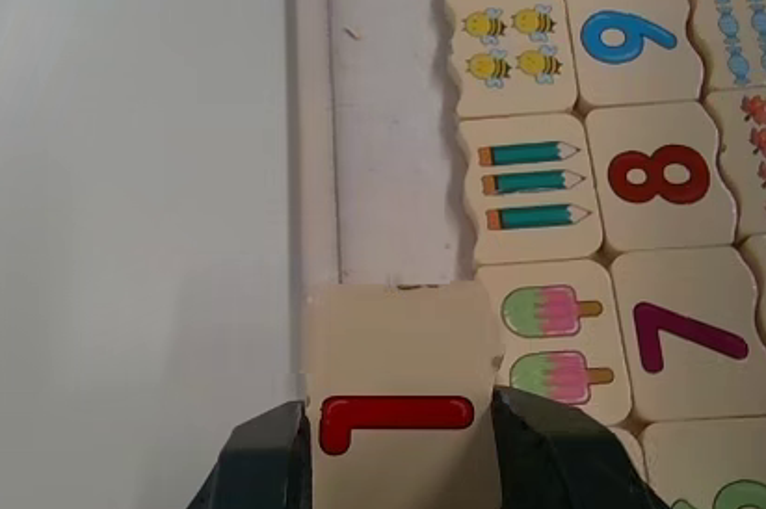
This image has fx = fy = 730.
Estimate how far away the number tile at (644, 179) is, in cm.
15.8
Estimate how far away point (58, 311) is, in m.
0.16
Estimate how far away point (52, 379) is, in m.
0.16
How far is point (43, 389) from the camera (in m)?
0.16
